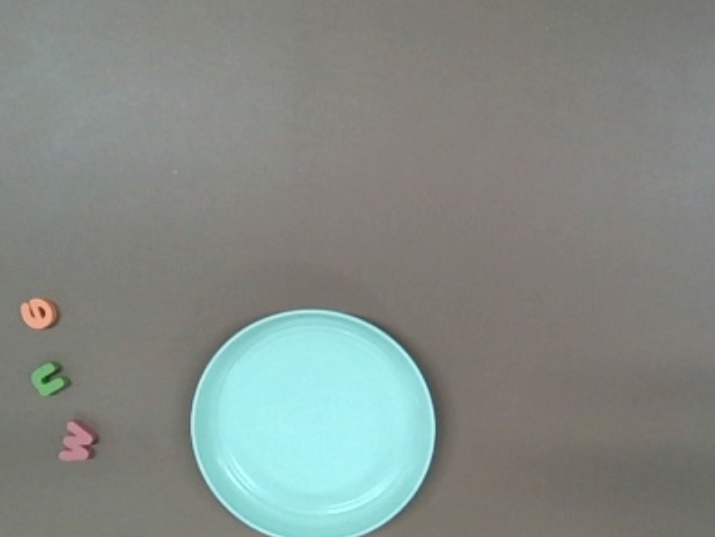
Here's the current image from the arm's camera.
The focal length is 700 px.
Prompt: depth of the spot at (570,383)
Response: About 57.0 cm.

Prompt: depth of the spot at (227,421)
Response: About 59.1 cm.

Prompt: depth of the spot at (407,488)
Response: About 57.1 cm.

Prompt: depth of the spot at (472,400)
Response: About 57.9 cm.

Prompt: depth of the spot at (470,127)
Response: About 55.8 cm.

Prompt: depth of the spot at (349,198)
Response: About 57.2 cm.

